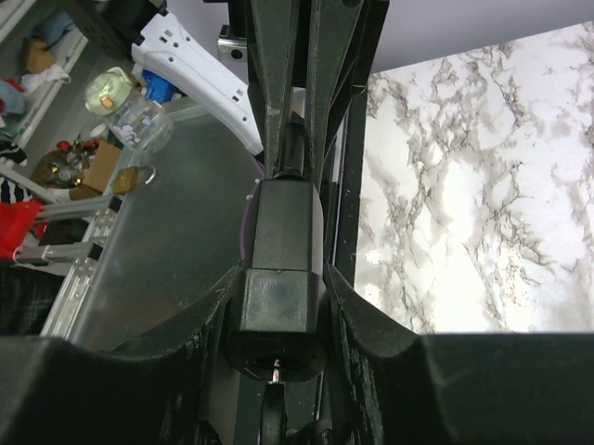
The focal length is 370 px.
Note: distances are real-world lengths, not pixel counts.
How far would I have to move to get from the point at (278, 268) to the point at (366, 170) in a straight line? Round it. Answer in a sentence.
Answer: I get 51 centimetres.
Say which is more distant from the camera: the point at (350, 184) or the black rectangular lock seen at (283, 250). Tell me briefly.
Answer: The point at (350, 184), I'd say.
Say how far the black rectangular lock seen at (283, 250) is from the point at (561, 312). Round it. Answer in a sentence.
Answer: My estimate is 41 centimetres.
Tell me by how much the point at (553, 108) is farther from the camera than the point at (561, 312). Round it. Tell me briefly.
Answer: Around 12 centimetres, I think.
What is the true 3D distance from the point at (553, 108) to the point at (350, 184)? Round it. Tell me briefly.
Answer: About 30 centimetres apart.
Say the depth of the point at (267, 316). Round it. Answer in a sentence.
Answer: It's 9 centimetres away.
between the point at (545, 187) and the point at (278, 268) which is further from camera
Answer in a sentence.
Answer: The farther one is the point at (545, 187).
